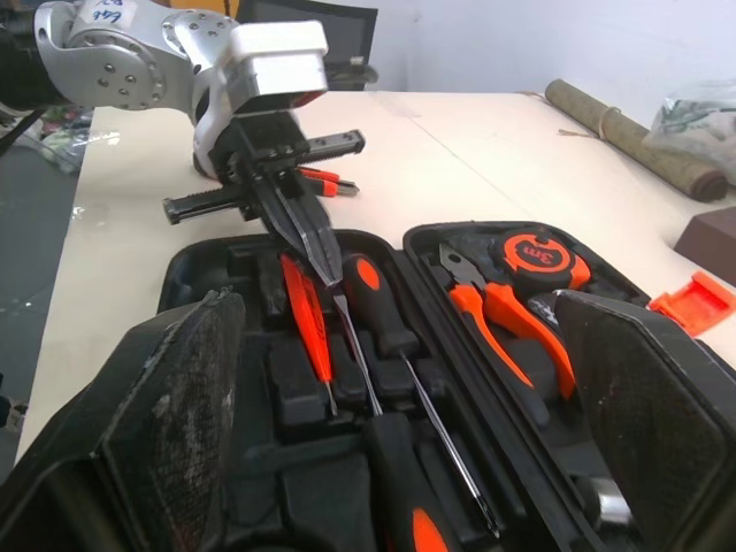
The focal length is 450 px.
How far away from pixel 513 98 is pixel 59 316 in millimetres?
787

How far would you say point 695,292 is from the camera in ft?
0.936

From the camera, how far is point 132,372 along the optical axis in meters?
0.061

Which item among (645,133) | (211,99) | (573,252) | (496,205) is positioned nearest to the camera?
(211,99)

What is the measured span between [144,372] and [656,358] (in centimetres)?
7.3

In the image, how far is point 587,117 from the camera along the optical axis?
0.733m

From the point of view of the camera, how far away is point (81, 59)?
26.2cm

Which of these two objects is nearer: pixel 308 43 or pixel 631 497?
pixel 631 497

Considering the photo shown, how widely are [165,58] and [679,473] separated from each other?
306 mm

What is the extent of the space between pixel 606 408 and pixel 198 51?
28.5 centimetres

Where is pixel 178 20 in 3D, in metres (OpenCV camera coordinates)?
(-0.115, -0.154, 0.274)

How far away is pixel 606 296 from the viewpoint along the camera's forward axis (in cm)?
30.4

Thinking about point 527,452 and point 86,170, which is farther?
point 86,170

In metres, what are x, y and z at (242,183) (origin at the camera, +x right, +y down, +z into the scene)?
(-0.074, -0.053, 0.267)

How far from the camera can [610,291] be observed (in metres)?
0.310

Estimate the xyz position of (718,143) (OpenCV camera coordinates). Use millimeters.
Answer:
(409, -151, 520)

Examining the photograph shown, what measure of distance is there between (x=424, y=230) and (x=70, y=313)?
0.236 metres

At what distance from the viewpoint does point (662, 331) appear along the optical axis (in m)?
0.070

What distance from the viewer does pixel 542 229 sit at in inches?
13.92

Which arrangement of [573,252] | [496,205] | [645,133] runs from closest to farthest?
[573,252] → [496,205] → [645,133]

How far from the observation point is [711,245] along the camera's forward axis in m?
0.413

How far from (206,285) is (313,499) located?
0.148 metres

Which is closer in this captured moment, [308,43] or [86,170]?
[308,43]
